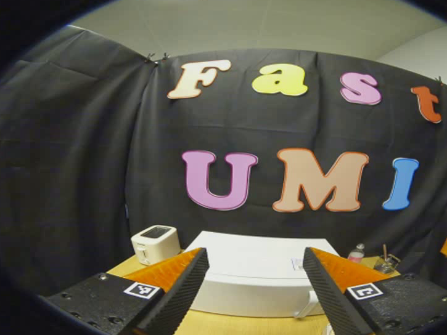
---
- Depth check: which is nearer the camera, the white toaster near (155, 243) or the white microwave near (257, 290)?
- The white microwave is nearer the lens.
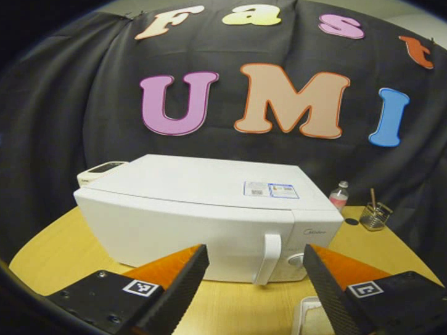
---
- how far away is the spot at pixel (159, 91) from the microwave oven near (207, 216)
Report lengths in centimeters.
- Best guess: 59.9 cm.
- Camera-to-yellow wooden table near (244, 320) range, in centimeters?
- The yellow wooden table near (244, 320) sits about 23.2 cm away.
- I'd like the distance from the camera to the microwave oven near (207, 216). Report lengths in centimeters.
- The depth is 23.4 cm.
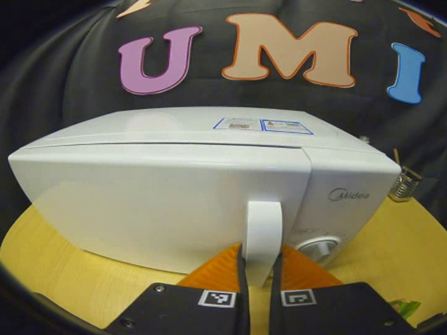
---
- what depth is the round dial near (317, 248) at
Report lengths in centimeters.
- The camera is 13.8 cm from the round dial near (317, 248).
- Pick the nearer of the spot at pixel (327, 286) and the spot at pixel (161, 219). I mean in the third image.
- It's the spot at pixel (327, 286).
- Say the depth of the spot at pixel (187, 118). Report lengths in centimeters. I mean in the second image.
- The depth is 64.5 cm.
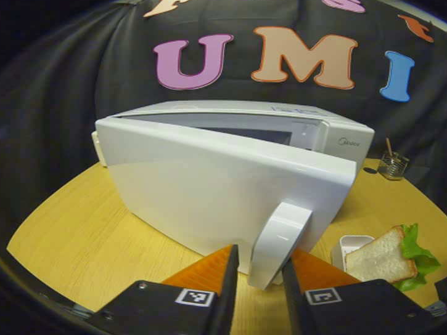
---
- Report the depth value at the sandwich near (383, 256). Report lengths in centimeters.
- Its depth is about 14.6 cm.
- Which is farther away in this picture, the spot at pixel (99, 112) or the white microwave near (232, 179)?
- Probably the spot at pixel (99, 112).
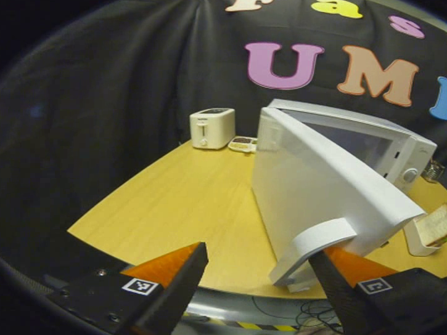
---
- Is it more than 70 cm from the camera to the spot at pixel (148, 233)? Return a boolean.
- False
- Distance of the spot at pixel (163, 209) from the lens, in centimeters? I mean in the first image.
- About 83.5 cm from the camera.
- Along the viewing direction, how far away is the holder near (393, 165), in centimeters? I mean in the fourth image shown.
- It's about 46.8 cm away.
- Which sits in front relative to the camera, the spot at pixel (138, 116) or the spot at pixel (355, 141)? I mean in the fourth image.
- I'd say the spot at pixel (355, 141).
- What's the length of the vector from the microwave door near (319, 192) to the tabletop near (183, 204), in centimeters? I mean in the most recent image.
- Somewhere around 31.4 cm.
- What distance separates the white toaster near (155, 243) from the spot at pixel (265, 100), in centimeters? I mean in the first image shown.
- ~73.9 cm
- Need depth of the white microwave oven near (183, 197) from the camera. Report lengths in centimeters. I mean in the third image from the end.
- Its depth is about 12.4 cm.
